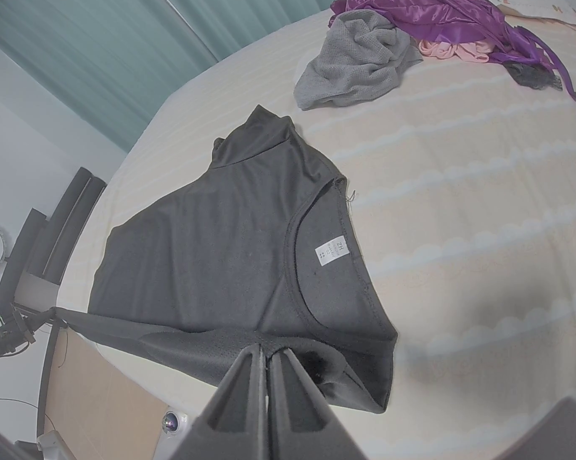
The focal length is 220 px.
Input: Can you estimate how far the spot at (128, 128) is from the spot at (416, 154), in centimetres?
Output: About 259.1 cm.
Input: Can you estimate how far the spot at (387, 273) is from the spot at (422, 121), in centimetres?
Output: About 20.6 cm.
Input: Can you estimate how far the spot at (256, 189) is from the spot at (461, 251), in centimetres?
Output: About 25.4 cm.
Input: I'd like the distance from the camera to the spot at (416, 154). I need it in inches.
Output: About 9.0 in.
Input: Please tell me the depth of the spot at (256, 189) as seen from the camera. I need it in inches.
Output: About 12.1 in.
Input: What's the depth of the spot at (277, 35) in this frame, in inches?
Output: About 31.6 in.
